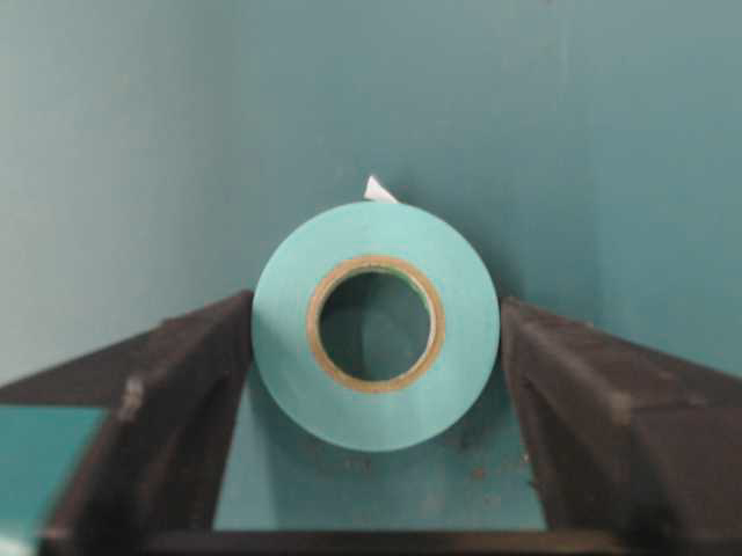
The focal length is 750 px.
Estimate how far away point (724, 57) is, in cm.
18.0
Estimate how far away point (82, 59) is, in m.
0.18
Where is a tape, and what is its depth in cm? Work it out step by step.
Pixel: (372, 416)
Endpoints: (375, 203), (375, 451)
Size in the image = 451 - 203 = 248 px
Physical size ~ 5.3 cm
Depth = focal length * physical size / size in the image = 750 * 5.3 / 248 = 16.0 cm
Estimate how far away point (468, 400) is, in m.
0.16
